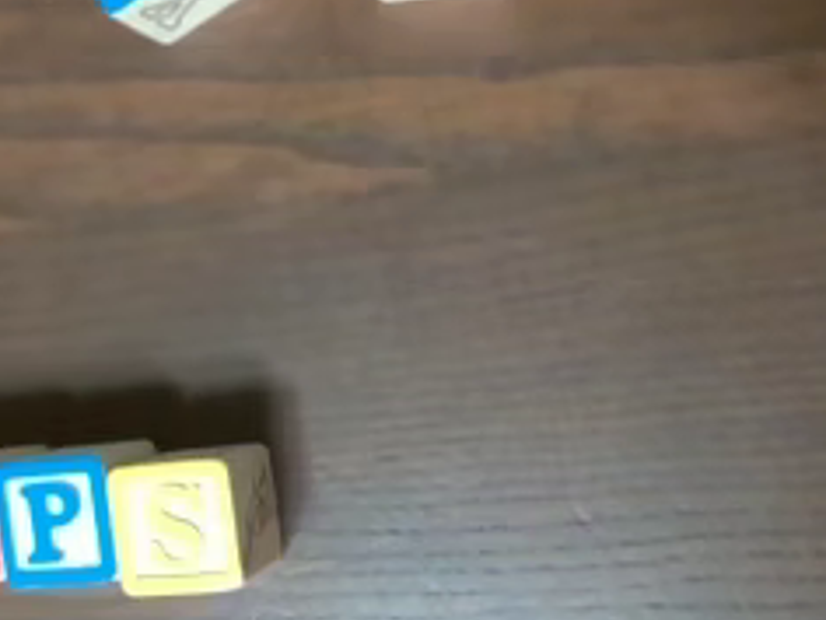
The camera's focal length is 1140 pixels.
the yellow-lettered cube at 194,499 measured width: 38 millimeters.
